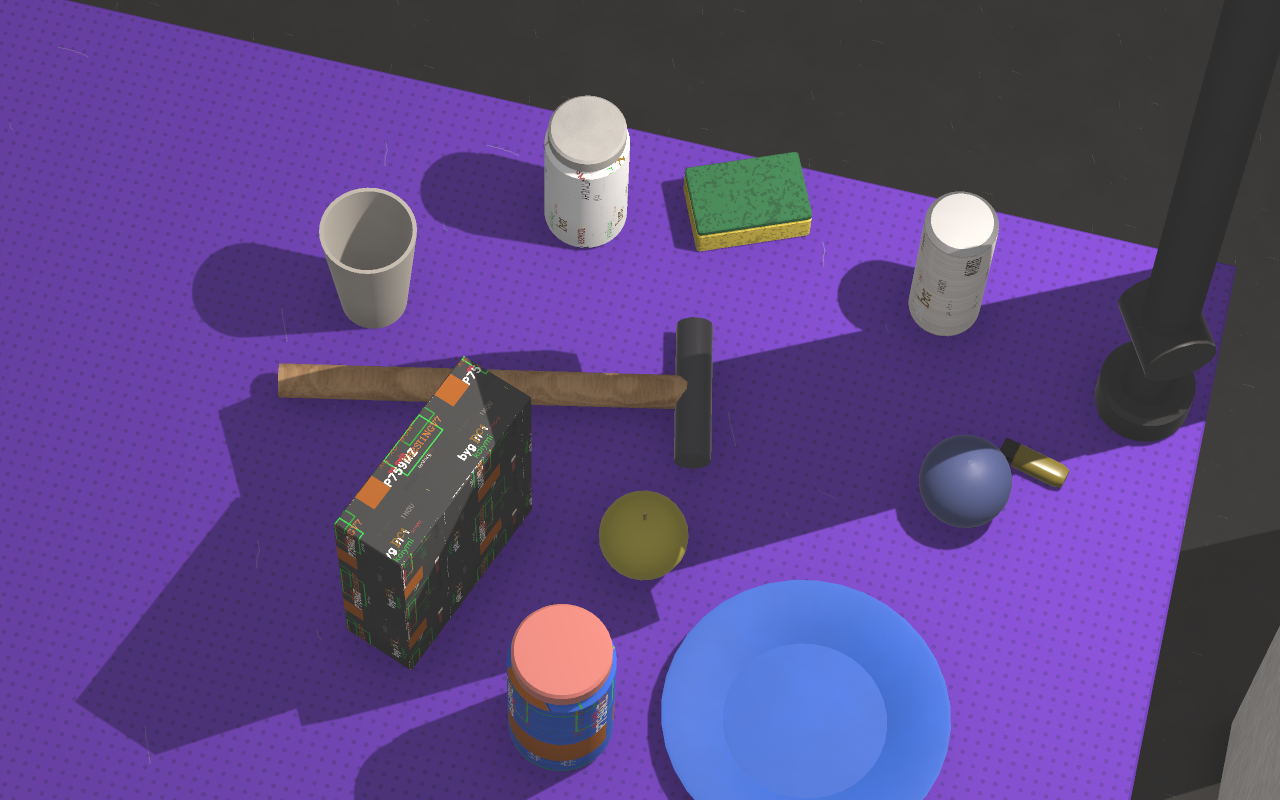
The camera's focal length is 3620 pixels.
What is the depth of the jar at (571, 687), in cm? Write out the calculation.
Physical size ≈ 7.2 cm
Opposite edges: (507, 687), (615, 687)
Size in the image = 615 − 507 = 108 px
Depth = focal length × physical size ÷ size in the image = 3620 × 7.2 ÷ 108 = 241.3 cm
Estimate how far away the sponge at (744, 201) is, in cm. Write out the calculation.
Physical size ≈ 9.0 cm
Opposite edges: (688, 210), (806, 192)
Size in the image = √((806 − 688)² + (210 − 192)²) = 119 px
Depth = focal length × physical size ÷ size in the image = 3620 × 9.0 ÷ 119 = 273.8 cm
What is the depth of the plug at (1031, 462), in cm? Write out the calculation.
Physical size ≈ 5.1 cm
Opposite edges: (1001, 448), (1065, 479)
Size in the image = √((1065 − 1001)² + (479 − 448)²) = 71 px
Depth = focal length × physical size ÷ size in the image = 3620 × 5.1 ÷ 71 = 260.0 cm
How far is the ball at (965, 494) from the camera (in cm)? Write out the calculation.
Physical size ≈ 6.6 cm
Opposite edges: (965, 435), (965, 527)
Size in the image = 527 − 435 = 92 px
Depth = focal length × physical size ÷ size in the image = 3620 × 6.6 ÷ 92 = 259.7 cm
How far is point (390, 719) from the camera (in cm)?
254.6
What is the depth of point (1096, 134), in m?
3.807
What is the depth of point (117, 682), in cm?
255.3
